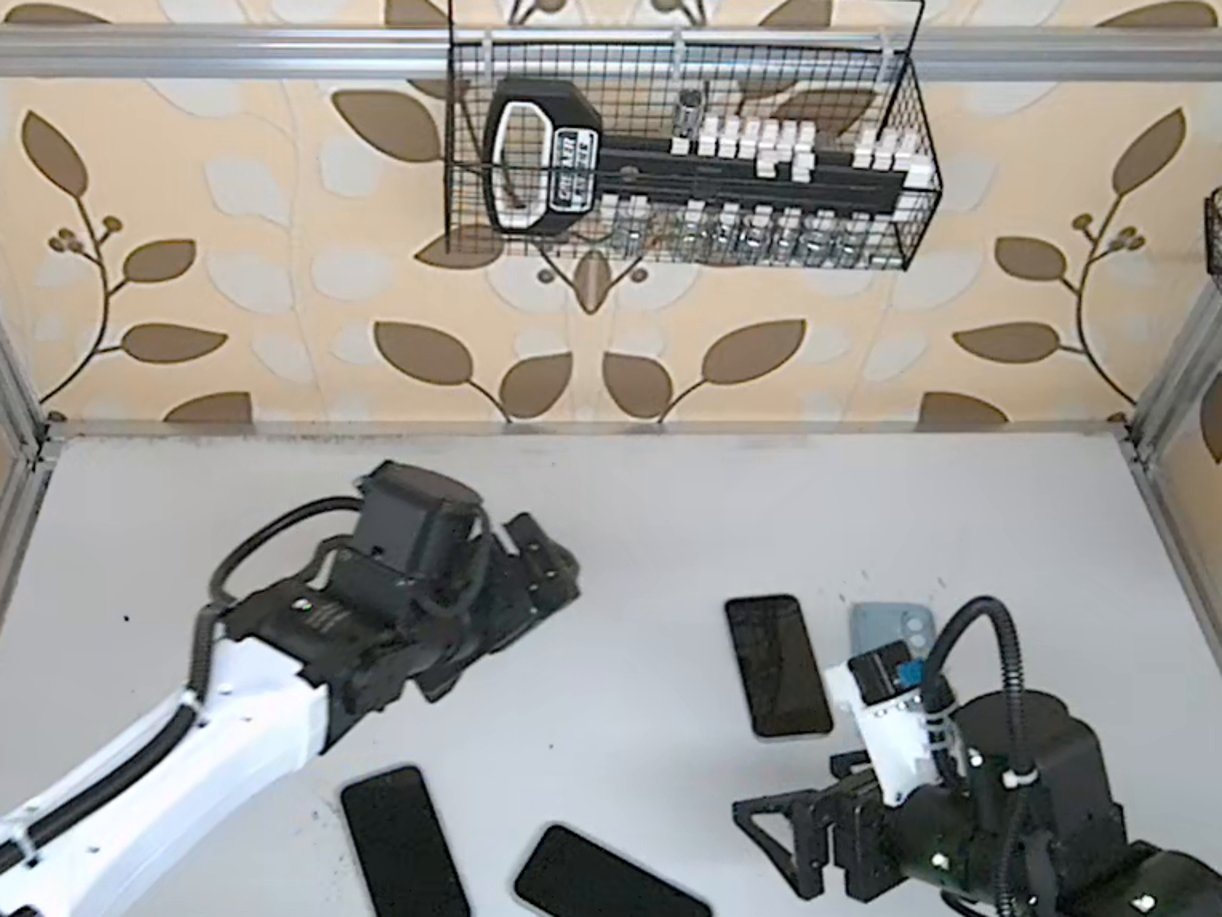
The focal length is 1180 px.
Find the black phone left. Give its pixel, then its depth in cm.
(415, 872), 91.7 cm
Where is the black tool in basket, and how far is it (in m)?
(551, 168), 0.853 m
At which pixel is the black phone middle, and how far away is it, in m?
(578, 877), 0.923 m
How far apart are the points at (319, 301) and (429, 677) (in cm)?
50.7
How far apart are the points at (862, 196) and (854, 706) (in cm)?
37.5
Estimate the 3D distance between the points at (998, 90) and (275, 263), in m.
0.648
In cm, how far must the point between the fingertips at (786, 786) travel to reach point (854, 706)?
11.0
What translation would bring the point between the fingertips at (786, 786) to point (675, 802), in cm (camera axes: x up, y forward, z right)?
-3.8, 12.7, -5.8
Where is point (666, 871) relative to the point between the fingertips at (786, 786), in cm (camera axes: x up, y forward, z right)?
-9.1, 12.2, -6.6
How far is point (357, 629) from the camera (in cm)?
59.4
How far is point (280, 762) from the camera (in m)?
0.560
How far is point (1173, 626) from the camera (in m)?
1.078
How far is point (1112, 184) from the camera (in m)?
1.041
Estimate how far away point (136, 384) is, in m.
1.221
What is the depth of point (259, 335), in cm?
117.6
